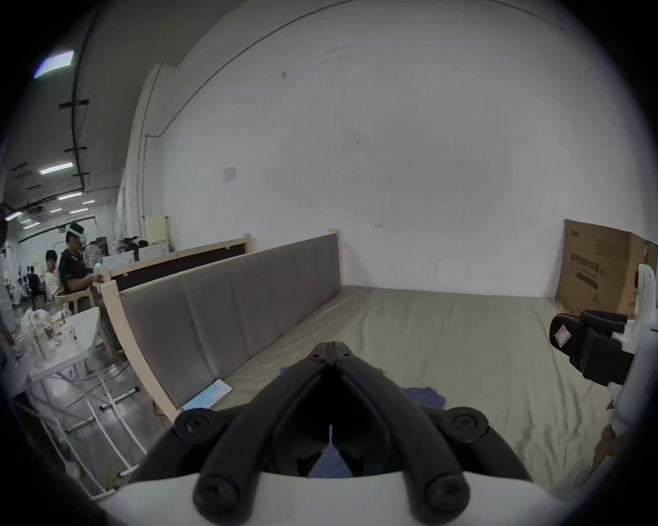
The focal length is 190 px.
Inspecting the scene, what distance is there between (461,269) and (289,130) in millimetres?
1504

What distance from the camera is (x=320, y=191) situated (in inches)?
49.25

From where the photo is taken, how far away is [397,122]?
0.910m

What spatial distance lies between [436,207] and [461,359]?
0.798 meters

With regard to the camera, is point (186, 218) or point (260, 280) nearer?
point (260, 280)

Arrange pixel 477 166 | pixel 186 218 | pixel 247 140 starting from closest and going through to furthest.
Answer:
pixel 477 166
pixel 247 140
pixel 186 218

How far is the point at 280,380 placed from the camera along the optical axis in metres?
0.072

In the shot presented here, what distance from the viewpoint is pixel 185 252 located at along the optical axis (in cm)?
113.0

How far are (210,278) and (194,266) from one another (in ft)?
3.196

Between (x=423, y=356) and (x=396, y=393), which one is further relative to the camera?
(x=423, y=356)

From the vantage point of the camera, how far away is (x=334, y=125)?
108.0cm

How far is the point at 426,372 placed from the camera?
0.478 m

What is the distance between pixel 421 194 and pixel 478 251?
1.526ft

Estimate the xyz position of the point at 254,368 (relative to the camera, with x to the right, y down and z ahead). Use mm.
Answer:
(-250, 349, 559)

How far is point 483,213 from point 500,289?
0.458m

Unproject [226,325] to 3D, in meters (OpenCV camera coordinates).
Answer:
(-0.313, 0.186, 0.520)

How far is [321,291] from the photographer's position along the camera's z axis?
1026 millimetres

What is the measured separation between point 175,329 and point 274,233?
1.211m

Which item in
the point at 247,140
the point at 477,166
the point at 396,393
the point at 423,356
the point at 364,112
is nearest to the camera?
the point at 396,393

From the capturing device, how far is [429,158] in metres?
0.896

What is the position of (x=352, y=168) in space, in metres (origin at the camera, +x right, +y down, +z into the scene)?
(0.145, -0.590, 1.116)

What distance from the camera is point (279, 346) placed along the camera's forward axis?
68.4 centimetres

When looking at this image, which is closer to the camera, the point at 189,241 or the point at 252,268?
the point at 252,268
